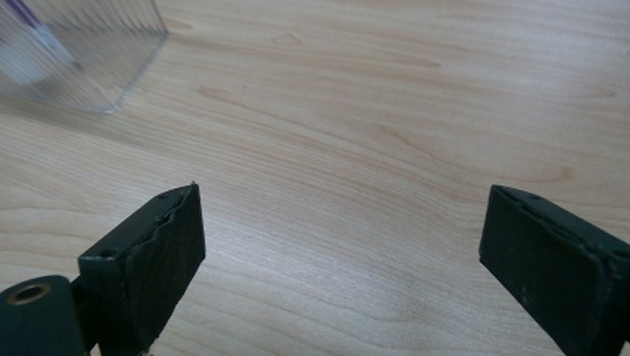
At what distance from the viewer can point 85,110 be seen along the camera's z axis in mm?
204

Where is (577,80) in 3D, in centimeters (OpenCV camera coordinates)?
(16.1, -5.9, 19.6)

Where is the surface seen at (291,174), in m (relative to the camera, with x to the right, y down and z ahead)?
(-0.012, -0.002, 0.177)

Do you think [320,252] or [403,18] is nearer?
[320,252]

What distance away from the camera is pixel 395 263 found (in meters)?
0.152

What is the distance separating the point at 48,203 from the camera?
17.6 cm

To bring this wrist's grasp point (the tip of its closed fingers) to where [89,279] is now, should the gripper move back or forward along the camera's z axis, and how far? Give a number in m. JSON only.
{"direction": "back", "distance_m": 0.054}

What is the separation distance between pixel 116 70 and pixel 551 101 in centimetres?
26.1

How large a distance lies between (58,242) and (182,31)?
0.162 meters

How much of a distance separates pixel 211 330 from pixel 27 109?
0.193m

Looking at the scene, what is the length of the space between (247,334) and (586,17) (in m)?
0.292

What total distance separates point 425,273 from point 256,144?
11.2 centimetres

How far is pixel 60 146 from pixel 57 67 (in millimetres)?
50

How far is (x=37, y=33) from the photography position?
149 millimetres

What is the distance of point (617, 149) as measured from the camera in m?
0.173

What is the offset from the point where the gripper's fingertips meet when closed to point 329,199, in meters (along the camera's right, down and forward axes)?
(-0.001, 0.005, 0.056)

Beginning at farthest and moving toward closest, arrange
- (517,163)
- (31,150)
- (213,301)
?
(31,150), (517,163), (213,301)

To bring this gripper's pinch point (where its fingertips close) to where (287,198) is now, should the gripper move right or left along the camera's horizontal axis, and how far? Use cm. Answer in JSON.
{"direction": "left", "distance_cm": 2.3}

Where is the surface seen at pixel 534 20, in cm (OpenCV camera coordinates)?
(15.3, -11.0, 22.3)

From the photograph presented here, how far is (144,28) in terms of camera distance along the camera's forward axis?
210 mm

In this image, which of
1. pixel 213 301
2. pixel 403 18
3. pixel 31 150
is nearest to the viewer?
pixel 213 301

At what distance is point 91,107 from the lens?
0.658ft

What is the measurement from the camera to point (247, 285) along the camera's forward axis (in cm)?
15.0

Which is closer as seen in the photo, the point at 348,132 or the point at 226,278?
the point at 226,278

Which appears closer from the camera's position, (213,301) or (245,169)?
(213,301)

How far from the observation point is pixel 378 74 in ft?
0.678

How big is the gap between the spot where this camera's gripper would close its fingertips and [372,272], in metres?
0.056
